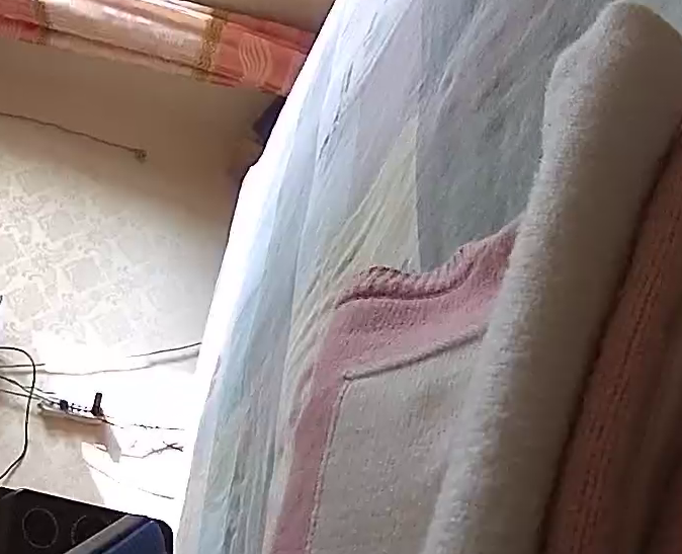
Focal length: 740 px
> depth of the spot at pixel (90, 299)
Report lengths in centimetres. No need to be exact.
About 247 cm
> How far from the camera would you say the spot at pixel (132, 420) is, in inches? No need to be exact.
About 89 in
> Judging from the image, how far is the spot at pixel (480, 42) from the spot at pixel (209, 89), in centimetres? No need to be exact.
About 247 cm
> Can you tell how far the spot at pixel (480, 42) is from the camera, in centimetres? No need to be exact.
About 54 cm
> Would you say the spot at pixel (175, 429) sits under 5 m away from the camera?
Yes
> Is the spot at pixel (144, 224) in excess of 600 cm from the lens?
No
